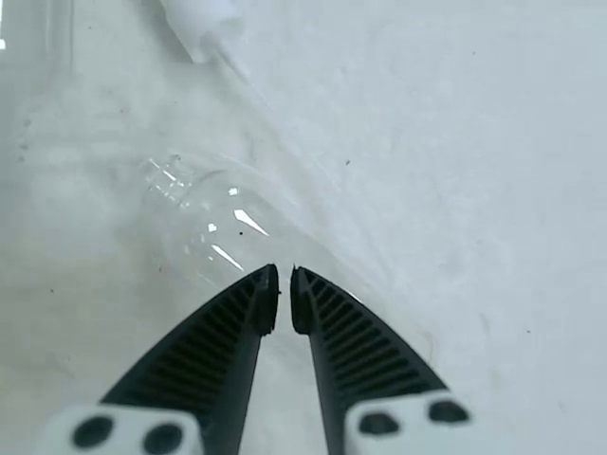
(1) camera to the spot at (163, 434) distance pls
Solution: Looks like 2.9 inches.
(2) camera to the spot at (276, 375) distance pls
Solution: Looks like 6.8 inches.
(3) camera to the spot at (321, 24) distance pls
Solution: Looks like 6.7 inches.
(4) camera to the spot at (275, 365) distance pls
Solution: Looks like 6.8 inches.
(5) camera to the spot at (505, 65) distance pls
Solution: Looks like 7.4 inches.
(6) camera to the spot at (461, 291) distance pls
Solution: Looks like 7.4 inches.
